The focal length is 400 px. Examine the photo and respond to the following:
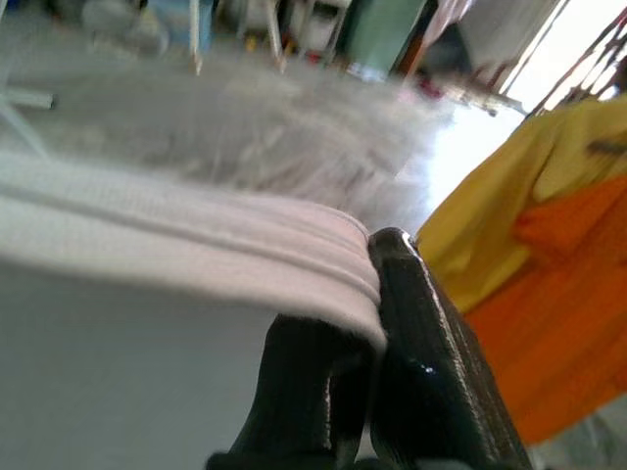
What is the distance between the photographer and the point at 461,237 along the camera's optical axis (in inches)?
23.46

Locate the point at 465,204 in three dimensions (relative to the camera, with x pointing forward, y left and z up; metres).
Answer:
(0.577, -0.222, 0.043)

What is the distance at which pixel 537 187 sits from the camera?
536 millimetres

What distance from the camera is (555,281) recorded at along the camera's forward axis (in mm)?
576

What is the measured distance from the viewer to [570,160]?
20.42 inches

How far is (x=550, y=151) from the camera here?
523 millimetres

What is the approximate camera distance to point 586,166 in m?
0.513

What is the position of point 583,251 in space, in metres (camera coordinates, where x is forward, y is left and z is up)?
(0.524, -0.358, -0.023)

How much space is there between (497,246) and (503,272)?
48mm

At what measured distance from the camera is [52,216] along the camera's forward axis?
3.48 inches

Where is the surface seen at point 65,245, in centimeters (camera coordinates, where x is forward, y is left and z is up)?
(8.5, 5.4, -0.2)

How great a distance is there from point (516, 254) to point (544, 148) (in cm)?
15.7

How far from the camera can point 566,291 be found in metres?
0.576

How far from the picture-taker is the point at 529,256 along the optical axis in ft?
1.887
